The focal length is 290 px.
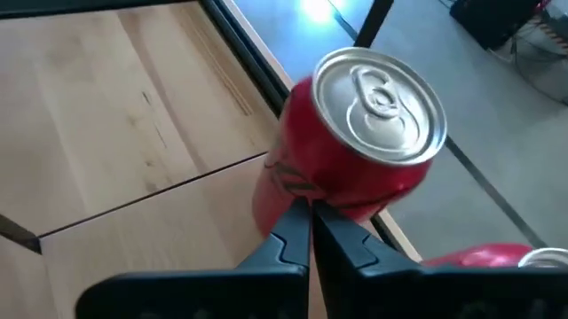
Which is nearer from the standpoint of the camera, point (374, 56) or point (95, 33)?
point (374, 56)

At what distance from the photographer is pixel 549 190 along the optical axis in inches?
63.70

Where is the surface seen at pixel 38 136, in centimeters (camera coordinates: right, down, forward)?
(-20.6, -1.9, 23.4)

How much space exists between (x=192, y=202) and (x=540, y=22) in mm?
3143

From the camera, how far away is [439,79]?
1.860 metres

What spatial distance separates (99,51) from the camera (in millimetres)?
287

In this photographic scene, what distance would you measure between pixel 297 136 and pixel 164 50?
26.9 centimetres

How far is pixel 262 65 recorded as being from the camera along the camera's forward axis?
0.311 m

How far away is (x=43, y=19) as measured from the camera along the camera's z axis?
0.288 meters

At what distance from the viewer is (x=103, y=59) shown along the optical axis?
284mm

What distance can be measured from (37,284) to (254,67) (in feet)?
0.837

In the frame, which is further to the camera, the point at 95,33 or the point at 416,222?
the point at 416,222

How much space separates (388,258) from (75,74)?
320 millimetres

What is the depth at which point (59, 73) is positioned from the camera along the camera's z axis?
265mm

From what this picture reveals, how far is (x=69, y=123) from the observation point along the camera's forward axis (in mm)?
245

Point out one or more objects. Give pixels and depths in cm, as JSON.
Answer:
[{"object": "can", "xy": [356, 145], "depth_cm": 9.3}]

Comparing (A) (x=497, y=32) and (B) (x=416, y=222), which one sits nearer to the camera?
(B) (x=416, y=222)

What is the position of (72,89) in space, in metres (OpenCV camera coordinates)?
(-0.198, -0.064, 0.260)
